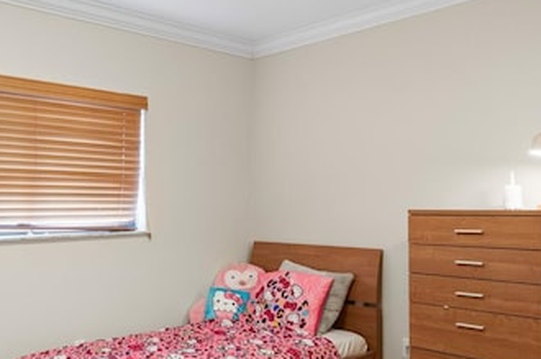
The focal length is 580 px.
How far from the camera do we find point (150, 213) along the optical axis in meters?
3.79

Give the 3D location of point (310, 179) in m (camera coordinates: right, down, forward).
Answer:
(0.27, 0.00, 4.13)

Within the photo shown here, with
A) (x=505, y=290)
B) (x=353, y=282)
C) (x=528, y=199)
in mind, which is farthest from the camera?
(x=353, y=282)

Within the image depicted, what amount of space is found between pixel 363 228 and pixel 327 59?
3.88 feet

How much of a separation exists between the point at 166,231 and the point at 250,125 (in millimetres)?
1141

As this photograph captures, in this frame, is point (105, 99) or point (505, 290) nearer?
point (505, 290)

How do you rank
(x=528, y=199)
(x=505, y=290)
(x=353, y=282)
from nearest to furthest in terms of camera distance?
(x=505, y=290) < (x=528, y=199) < (x=353, y=282)

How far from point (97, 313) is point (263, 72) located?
7.17 feet

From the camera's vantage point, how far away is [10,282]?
10.0ft

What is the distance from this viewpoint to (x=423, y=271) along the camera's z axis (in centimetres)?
291

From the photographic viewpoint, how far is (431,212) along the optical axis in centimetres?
289

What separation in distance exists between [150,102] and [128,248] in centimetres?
98

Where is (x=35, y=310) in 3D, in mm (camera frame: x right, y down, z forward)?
(-1347, 752, 3163)

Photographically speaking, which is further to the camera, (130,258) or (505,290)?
(130,258)

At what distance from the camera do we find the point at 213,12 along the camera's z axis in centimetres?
372

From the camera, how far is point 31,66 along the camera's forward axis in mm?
3209

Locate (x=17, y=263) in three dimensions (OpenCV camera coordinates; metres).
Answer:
(-1.42, 0.47, 3.10)

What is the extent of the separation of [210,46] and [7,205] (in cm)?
188

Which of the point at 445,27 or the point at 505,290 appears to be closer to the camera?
the point at 505,290

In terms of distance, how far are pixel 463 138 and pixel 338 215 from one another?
3.12 feet

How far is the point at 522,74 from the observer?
3.23 m

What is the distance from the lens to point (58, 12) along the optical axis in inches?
131

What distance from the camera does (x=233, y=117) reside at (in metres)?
4.38
